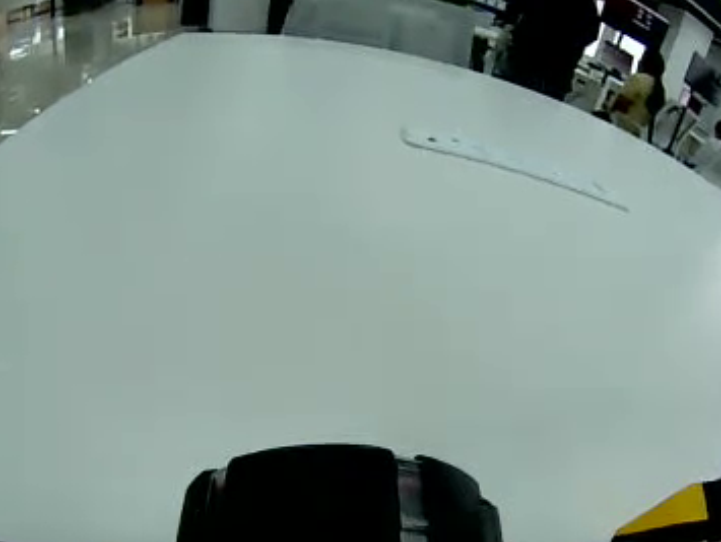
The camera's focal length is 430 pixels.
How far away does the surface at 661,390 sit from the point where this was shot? 0.221 meters
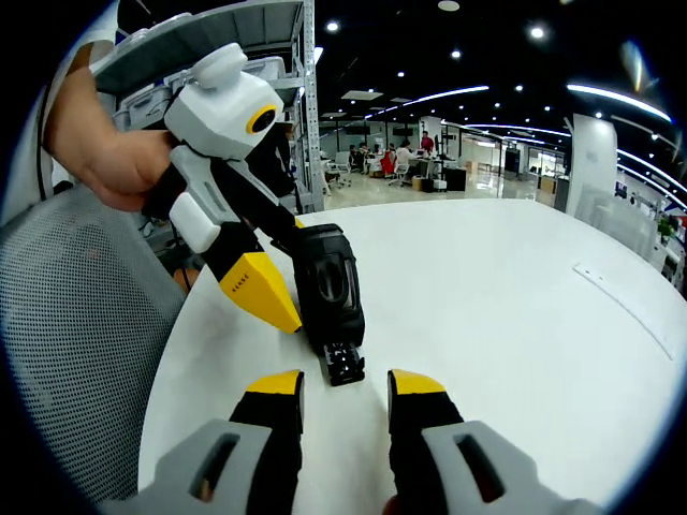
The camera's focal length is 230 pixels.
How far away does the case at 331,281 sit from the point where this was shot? 0.160 meters
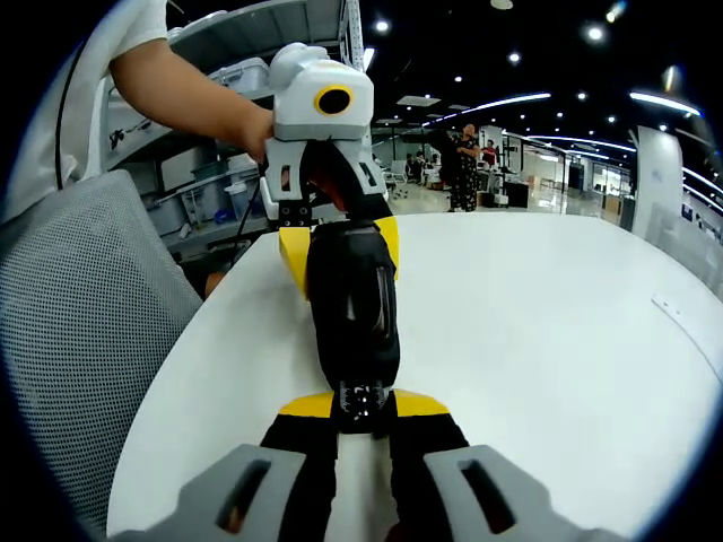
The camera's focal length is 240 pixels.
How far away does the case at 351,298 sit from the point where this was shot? 0.118 meters
